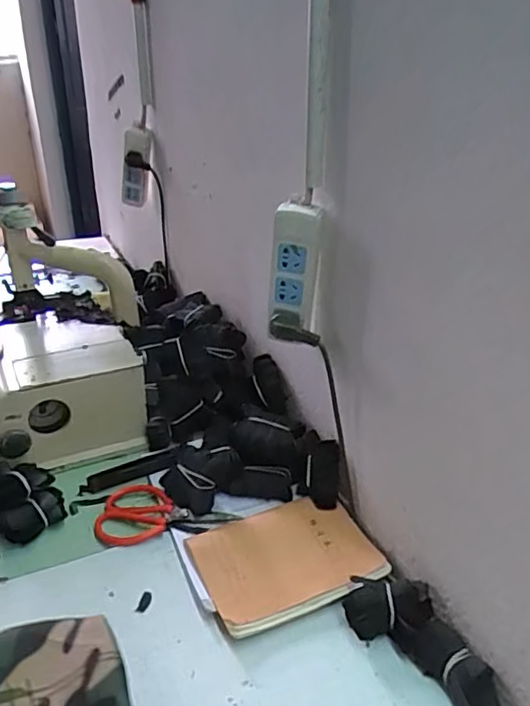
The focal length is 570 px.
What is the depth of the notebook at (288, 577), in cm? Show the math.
Edges: (206, 592), (361, 530)
Physical size ≈ 19.7 cm
Size in pixels = √((361 − 206)² + (592 − 530)²) = 167 px
Depth = focal length × physical size ÷ size in pixels = 570 × 19.7 ÷ 167 = 67.2 cm
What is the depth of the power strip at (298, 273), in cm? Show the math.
Edges: (298, 201), (290, 327)
Physical size ≈ 14.7 cm
Size in pixels = √((298 − 290)² + (327 − 201)²) = 126 px
Depth = focal length × physical size ÷ size in pixels = 570 × 14.7 ÷ 126 = 66.5 cm
